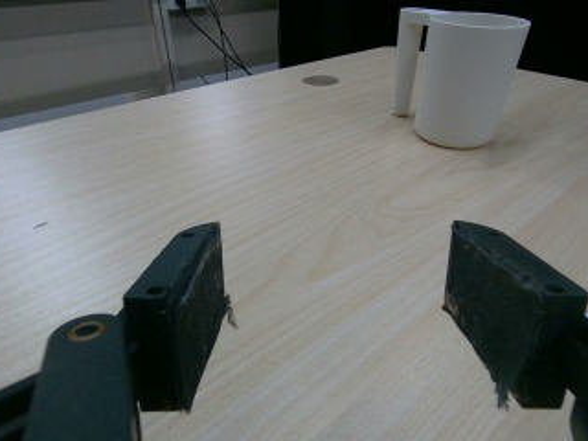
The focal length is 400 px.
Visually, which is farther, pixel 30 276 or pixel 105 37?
pixel 105 37

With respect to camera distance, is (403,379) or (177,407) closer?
(177,407)

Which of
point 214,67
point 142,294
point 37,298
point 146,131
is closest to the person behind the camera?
point 142,294

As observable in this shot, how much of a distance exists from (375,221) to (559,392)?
0.590ft

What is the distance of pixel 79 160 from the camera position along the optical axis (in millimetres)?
324

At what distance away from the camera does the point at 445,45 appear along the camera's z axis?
0.296 m

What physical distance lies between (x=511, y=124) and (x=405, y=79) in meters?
0.116

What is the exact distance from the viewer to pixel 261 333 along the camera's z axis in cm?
17.9

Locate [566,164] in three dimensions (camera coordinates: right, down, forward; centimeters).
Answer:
(21.8, -4.5, 31.1)

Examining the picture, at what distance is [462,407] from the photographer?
0.149m

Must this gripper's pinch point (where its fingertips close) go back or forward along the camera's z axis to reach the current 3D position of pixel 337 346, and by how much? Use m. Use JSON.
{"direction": "forward", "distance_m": 0.059}

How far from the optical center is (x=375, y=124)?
38.6 centimetres

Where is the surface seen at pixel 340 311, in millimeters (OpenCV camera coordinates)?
(22, 43, 189)

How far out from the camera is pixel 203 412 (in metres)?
0.149

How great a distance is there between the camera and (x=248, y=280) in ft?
0.678

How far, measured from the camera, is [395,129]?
374 mm

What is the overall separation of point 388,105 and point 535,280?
0.388 metres

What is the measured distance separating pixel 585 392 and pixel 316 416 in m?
0.102

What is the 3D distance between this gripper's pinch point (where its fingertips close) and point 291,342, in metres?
0.077

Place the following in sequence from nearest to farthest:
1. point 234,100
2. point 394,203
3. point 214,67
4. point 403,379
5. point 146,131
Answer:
point 403,379 < point 394,203 < point 146,131 < point 234,100 < point 214,67

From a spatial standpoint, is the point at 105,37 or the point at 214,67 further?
the point at 214,67

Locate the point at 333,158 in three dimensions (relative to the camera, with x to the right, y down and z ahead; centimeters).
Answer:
(3.2, -5.0, 32.3)

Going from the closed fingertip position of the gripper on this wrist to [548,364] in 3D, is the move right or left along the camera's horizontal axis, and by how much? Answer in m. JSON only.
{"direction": "right", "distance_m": 0.033}

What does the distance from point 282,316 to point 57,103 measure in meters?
1.462

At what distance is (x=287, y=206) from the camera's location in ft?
0.867

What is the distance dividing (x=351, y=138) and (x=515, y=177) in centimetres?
13.6

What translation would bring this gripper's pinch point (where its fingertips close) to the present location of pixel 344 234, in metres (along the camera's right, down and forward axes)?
(0.018, 0.001, 0.125)
